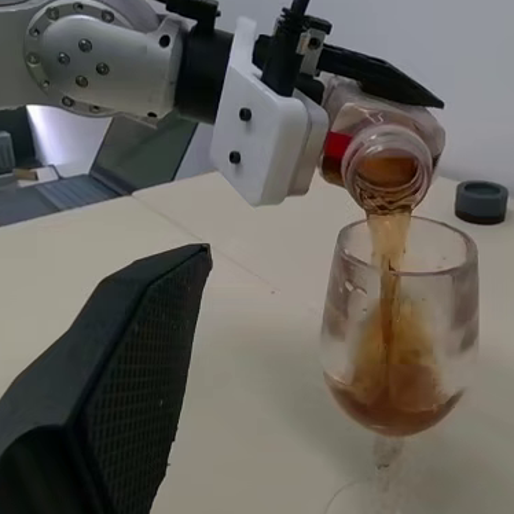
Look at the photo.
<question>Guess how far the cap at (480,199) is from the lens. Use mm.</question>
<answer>660 millimeters.</answer>
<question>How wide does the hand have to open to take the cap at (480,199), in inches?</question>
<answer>2.4 inches.</answer>
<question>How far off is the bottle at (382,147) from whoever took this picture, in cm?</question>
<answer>23.1 centimeters.</answer>
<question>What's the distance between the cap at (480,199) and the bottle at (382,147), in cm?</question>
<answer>45.6 centimeters.</answer>
